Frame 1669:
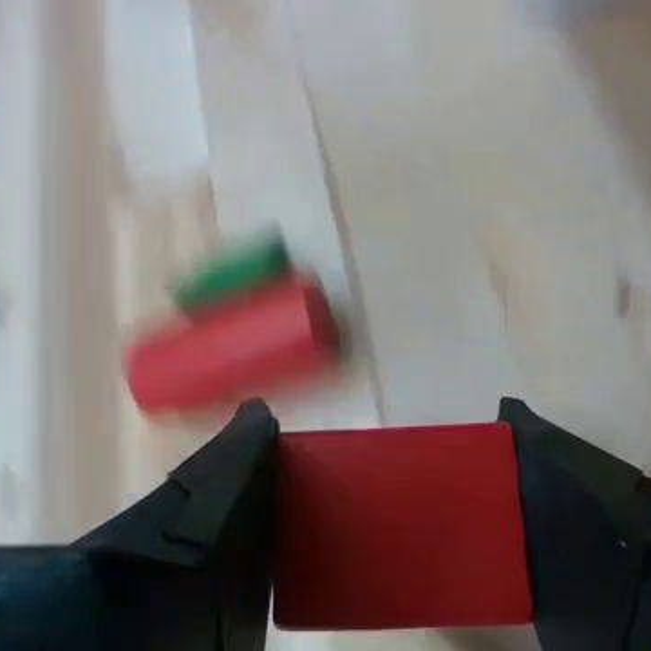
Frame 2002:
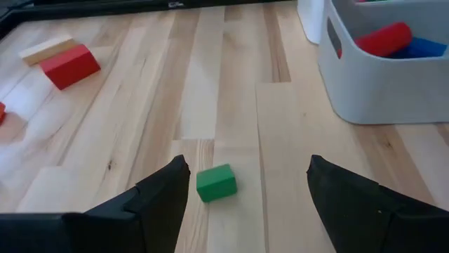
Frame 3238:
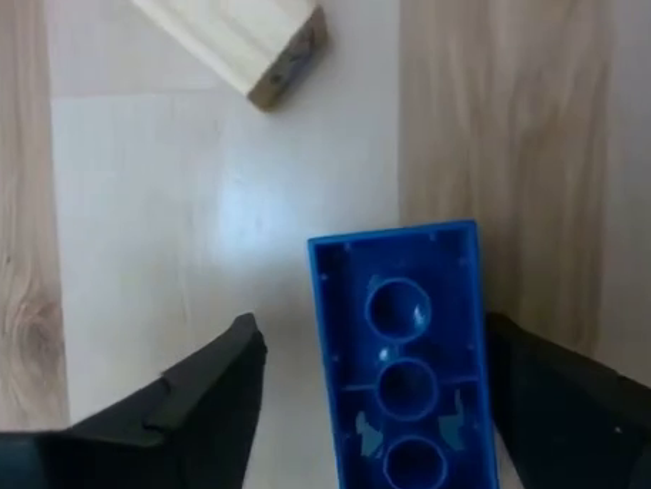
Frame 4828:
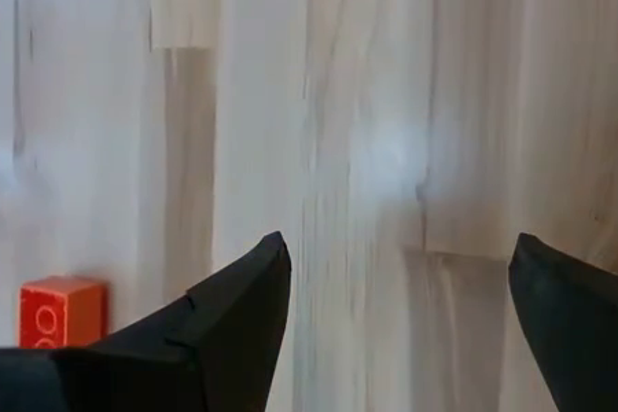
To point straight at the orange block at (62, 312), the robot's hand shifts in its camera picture down.
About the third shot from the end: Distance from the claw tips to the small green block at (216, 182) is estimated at 0.075 m.
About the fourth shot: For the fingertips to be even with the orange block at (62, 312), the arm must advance 0.078 m.
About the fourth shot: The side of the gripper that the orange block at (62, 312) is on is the left.
